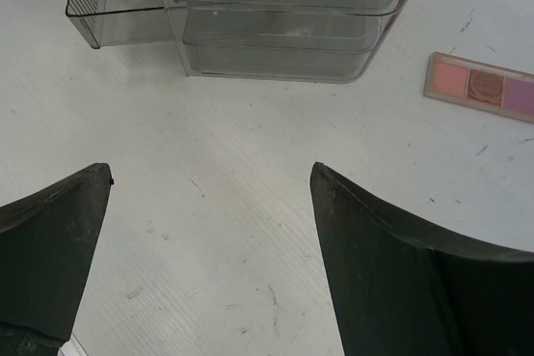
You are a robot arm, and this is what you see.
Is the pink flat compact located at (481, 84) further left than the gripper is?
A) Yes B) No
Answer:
B)
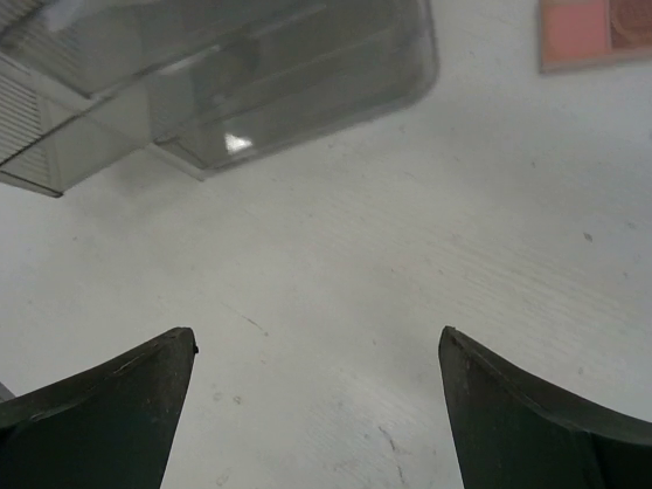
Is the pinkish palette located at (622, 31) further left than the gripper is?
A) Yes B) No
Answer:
B)
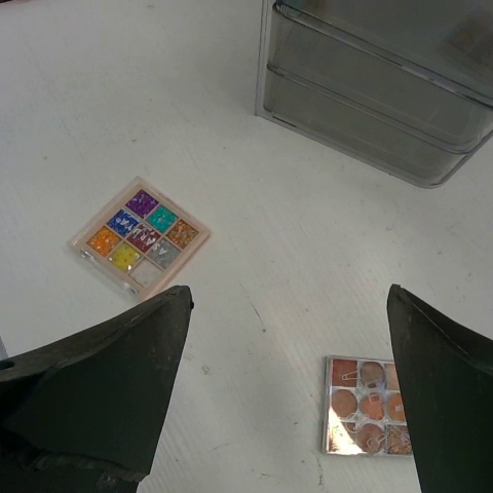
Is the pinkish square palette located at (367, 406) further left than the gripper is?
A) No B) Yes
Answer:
A)
